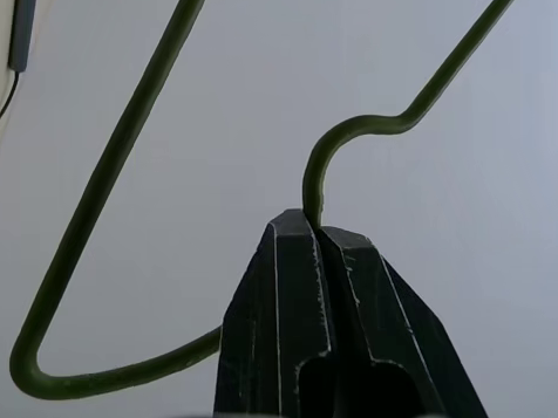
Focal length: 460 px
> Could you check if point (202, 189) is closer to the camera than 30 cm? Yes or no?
No.
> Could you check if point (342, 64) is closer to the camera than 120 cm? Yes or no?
Yes.
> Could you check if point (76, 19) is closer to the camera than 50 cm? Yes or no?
No.
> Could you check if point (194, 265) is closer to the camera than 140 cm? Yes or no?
Yes.
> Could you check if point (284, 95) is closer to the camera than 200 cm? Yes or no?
Yes.
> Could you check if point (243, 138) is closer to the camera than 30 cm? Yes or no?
No.
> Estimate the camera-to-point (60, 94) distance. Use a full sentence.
Point (60, 94) lies at roughly 60.7 cm from the camera.
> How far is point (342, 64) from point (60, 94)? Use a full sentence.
The direct distance between point (342, 64) and point (60, 94) works out to 40.4 cm.
